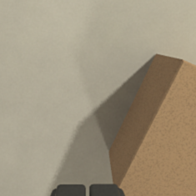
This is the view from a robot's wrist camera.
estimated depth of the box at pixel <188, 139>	15.6 centimetres
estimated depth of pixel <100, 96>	21.5 centimetres
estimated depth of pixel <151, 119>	15.5 centimetres
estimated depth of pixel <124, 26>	20.5 centimetres
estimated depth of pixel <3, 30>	20.4 centimetres
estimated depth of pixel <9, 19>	20.2 centimetres
